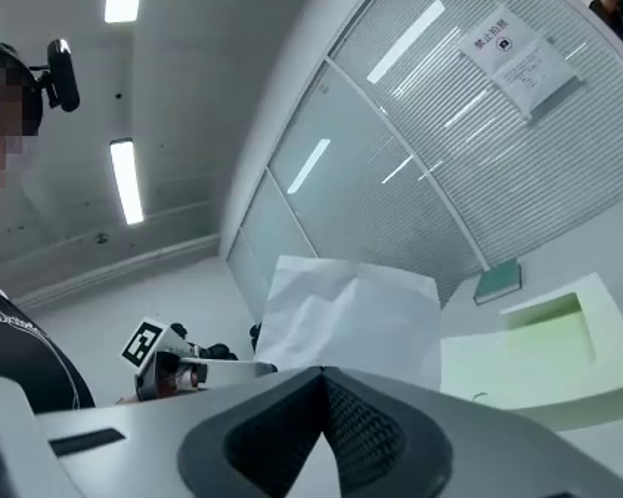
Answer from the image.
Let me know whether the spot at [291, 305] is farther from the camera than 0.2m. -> yes
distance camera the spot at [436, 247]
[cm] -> 108.2cm
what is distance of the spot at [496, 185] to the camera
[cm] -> 77.9cm
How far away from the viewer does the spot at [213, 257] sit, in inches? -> 142.7in
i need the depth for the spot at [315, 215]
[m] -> 1.722m
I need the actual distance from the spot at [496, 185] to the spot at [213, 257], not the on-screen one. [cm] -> 378.6cm
